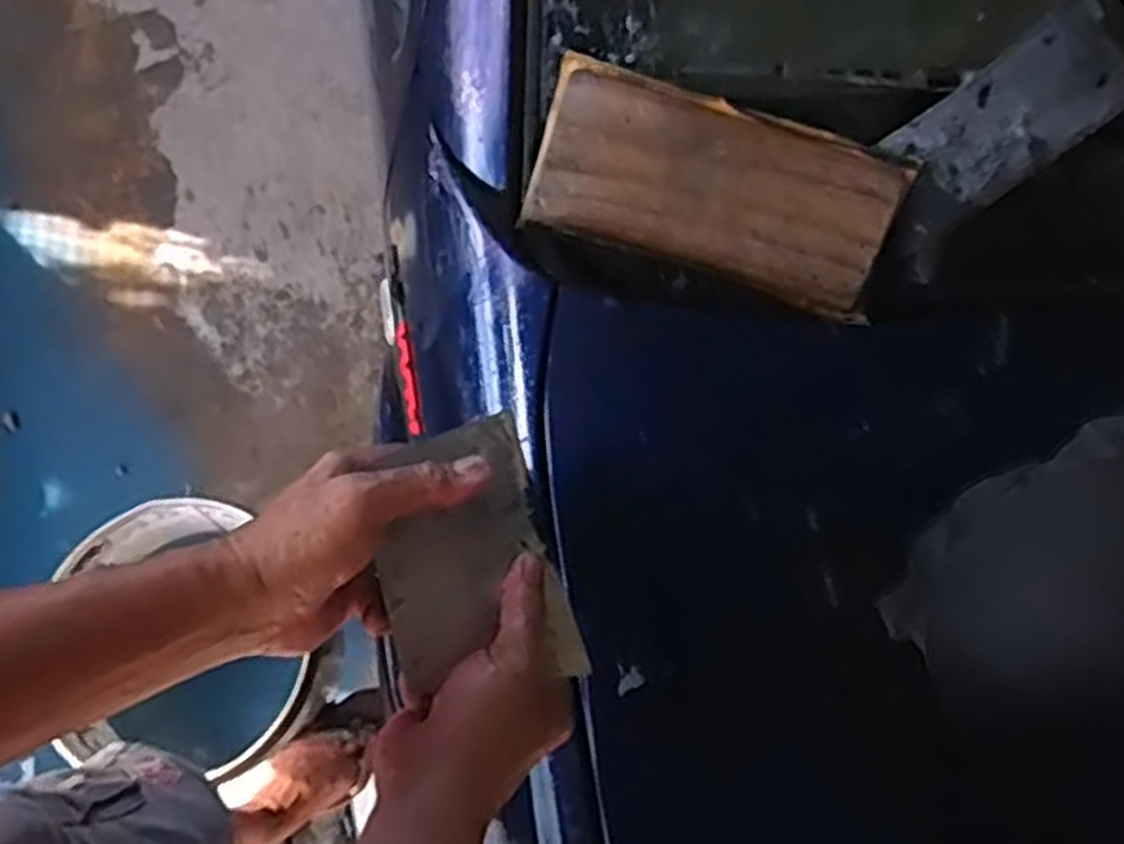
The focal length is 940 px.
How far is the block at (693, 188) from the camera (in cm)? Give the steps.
Endpoints: (544, 135), (884, 243)
Physical span ≈ 23.1 cm
Span in the image = √((884 − 544)² + (243 − 135)²) = 357 px
Depth = focal length × physical span ÷ span in the image = 940 × 23.1 ÷ 357 = 60.8 cm
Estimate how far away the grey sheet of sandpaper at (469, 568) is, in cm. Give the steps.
Endpoints: (491, 414), (569, 678)
Physical span ≈ 14.1 cm
Span in the image = √((569 − 491)² + (678 − 414)²) = 275 px
Depth = focal length × physical span ÷ span in the image = 940 × 14.1 ÷ 275 = 48.2 cm
